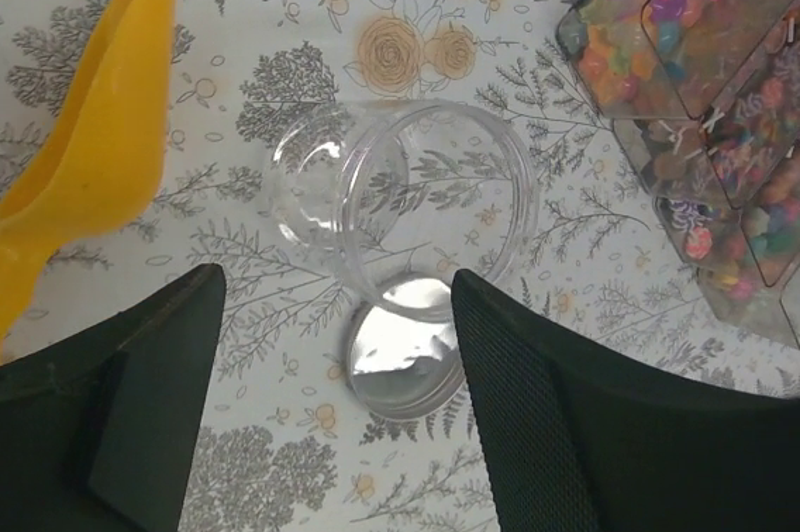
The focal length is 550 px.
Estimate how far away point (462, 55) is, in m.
0.31
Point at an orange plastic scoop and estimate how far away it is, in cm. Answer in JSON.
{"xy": [93, 175], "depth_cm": 18.7}
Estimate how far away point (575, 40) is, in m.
0.34
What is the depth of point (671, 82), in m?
0.38
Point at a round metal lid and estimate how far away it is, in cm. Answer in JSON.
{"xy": [403, 362], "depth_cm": 32.8}
